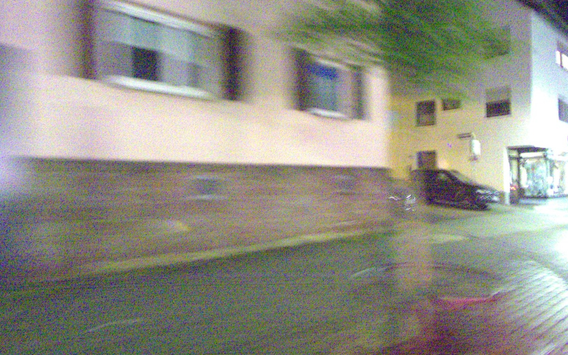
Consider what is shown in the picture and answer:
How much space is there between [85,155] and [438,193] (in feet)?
47.4

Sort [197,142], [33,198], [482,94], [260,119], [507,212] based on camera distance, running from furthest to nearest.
[482,94]
[507,212]
[260,119]
[197,142]
[33,198]

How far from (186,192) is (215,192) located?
570mm

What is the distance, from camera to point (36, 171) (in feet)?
17.6

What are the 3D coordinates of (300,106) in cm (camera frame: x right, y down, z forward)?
(34, -141, 817)

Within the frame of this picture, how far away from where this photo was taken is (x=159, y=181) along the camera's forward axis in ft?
20.7

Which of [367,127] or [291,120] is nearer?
[291,120]

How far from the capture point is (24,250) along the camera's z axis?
5279 mm

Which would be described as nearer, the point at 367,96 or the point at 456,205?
the point at 367,96

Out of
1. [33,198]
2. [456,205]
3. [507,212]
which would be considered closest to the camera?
[33,198]

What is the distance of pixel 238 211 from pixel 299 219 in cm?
146

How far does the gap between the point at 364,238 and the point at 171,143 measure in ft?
15.4

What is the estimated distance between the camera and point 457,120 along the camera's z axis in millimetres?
19889

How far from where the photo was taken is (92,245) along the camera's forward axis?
5.72 metres

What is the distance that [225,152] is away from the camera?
23.4 ft

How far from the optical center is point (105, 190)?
19.1ft

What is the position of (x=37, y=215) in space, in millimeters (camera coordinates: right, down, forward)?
(-3181, 473, 5341)

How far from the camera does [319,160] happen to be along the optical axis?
8.57m

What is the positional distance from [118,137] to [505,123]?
1770 cm

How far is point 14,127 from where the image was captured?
17.2 feet

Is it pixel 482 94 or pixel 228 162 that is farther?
pixel 482 94

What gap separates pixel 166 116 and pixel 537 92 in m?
17.4

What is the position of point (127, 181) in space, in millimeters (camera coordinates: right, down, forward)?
(-2304, 56, 6020)
